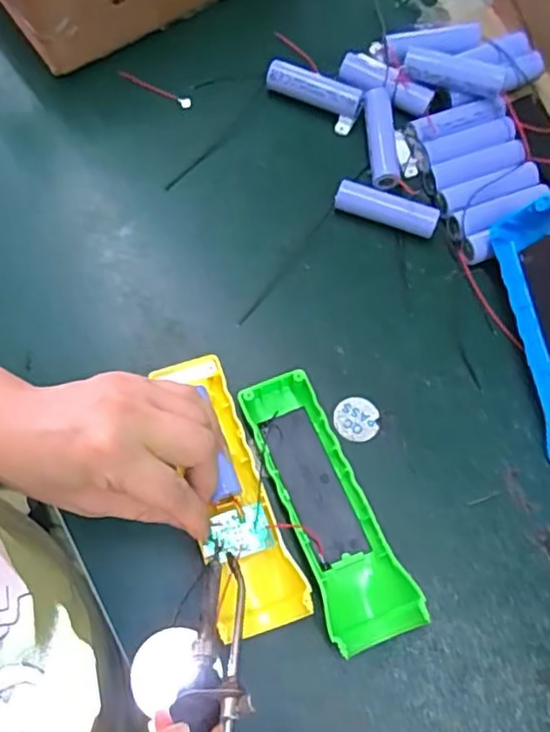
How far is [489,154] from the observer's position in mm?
428

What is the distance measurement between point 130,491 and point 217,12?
1.238 ft

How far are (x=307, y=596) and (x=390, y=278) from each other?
209 millimetres

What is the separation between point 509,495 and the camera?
0.360m

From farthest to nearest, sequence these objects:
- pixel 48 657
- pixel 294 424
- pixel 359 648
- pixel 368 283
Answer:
pixel 368 283, pixel 294 424, pixel 359 648, pixel 48 657

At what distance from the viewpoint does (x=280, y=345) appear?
388 mm

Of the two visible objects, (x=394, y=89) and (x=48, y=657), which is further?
(x=394, y=89)

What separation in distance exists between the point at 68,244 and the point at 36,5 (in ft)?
0.473

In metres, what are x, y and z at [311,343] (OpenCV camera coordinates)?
(0.022, -0.011, 0.388)

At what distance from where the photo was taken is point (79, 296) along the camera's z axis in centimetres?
39.7

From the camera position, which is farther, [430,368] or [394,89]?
[394,89]

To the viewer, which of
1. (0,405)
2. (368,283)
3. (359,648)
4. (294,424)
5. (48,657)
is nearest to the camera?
(48,657)

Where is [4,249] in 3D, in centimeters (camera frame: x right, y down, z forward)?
(-17.7, -7.4, 41.1)

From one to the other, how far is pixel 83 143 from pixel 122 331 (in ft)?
0.472

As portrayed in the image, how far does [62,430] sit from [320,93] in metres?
0.296

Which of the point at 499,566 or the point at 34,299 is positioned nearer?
the point at 499,566

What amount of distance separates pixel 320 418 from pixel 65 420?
146 mm

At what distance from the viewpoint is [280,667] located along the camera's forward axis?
0.318m

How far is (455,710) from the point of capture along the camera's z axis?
31.7cm

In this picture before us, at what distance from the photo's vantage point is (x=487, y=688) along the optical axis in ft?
1.056

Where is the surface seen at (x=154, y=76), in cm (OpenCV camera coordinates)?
(-8.5, -19.9, 45.8)

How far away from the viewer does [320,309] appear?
1.317 ft

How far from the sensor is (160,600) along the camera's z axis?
13.20 inches
